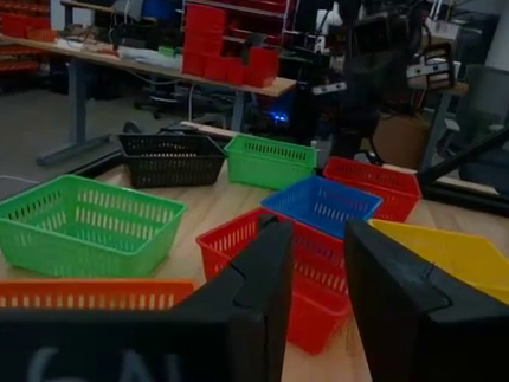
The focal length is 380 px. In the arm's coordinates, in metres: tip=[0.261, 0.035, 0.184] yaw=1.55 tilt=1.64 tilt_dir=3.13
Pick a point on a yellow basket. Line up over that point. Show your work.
Yellow basket: pixel (464, 253)
Going straight down, the gripper lands: below the image
Offset right in the image ≈ 0.237 m
Offset up in the image ≈ 0.330 m
Image right, in the arm's axes = (cos(yaw), sin(yaw)) = (cos(1.55), sin(1.55)) = (0.021, 1.000)
Image up, in the arm's axes = (-sin(yaw), cos(yaw)) = (-1.000, 0.021)
Move = offset right × image right + offset up × image up = 0.237 × (0.021, 1.000) + 0.330 × (-1.000, 0.021) = (-0.325, 0.244) m
New position = tip + move = (0.261, 0.035) + (-0.325, 0.244) = (-0.064, 0.279) m
Distance to move = √((-0.325)² + 0.244²) = 0.406 m
Lined up before moving (within 0.02 m)? 0.406 ≥ 0.02, so no
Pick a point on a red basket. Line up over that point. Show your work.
Red basket: pixel (322, 309)
Going straight down, the gripper lands: below the image
Offset right in the image ≈ 0.043 m
Offset up in the image ≈ 0.167 m
Image right, in the arm's axes = (cos(yaw), sin(yaw)) = (cos(1.55), sin(1.55)) = (0.021, 1.000)
Image up, in the arm's axes = (-sin(yaw), cos(yaw)) = (-1.000, 0.021)
Move = offset right × image right + offset up × image up = 0.043 × (0.021, 1.000) + 0.167 × (-1.000, 0.021) = (-0.166, 0.047) m
New position = tip + move = (0.261, 0.035) + (-0.166, 0.047) = (0.095, 0.082) m
Distance to move = √((-0.166)² + 0.047²) = 0.173 m
Lined up before moving (within 0.02 m)? 0.173 ≥ 0.02, so no
